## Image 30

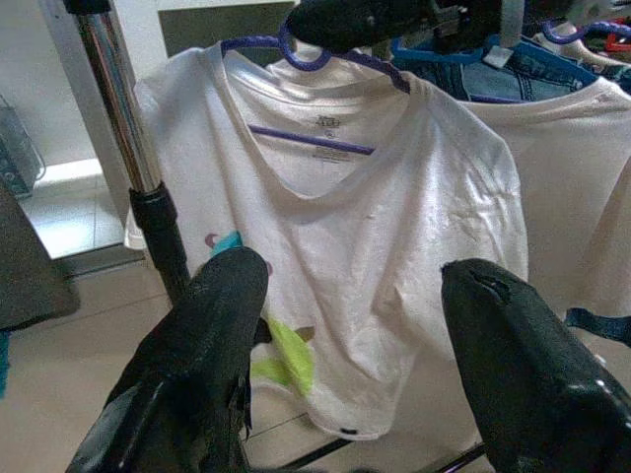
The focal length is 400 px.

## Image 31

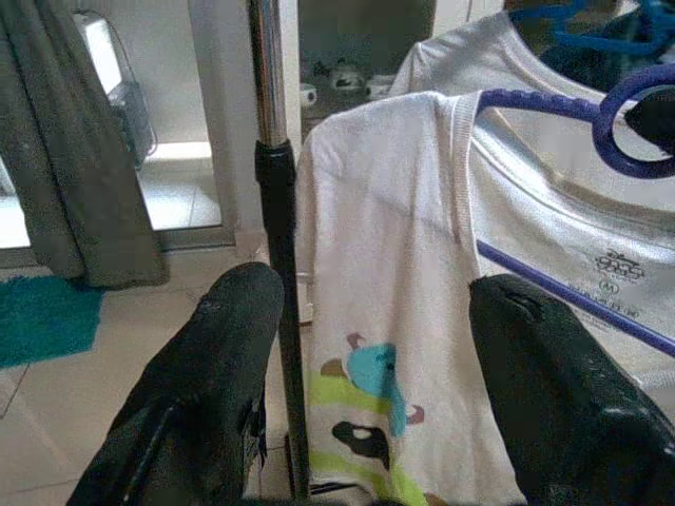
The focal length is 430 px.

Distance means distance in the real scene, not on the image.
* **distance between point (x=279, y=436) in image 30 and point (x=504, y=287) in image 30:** 0.97 metres
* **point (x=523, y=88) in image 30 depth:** 0.45 metres
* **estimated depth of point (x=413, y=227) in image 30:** 0.38 metres
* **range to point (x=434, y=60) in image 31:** 0.40 metres
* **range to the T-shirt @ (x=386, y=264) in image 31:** 0.34 metres
